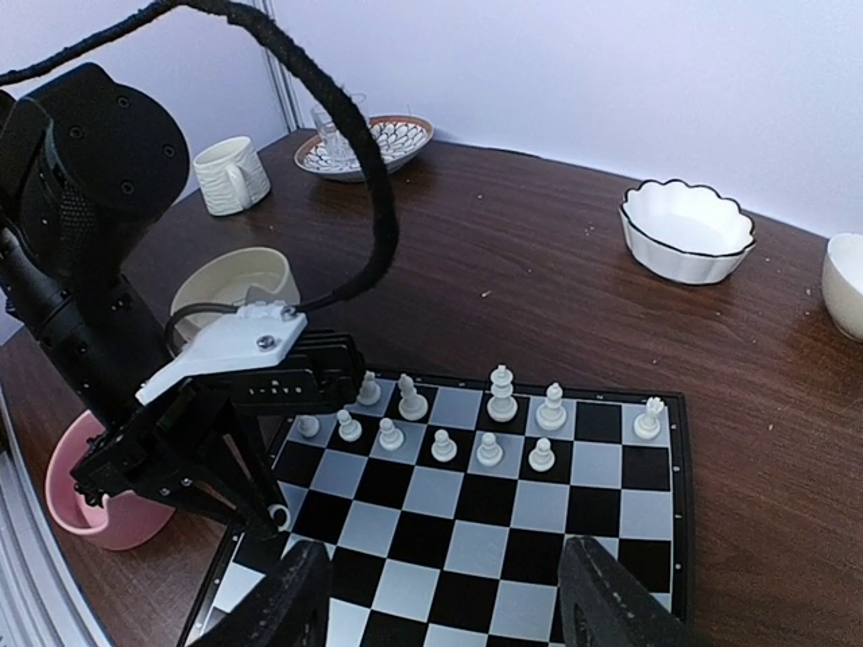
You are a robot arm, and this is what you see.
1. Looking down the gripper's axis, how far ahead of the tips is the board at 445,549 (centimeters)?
Approx. 10.1 cm.
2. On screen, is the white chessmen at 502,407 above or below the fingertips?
Above.
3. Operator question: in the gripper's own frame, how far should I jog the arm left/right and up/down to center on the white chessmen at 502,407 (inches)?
Right 1.5 in / down 3.2 in.
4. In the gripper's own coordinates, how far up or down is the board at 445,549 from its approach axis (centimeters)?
Down 12.5 cm.
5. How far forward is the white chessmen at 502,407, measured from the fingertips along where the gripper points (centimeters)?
Approx. 17.9 cm.
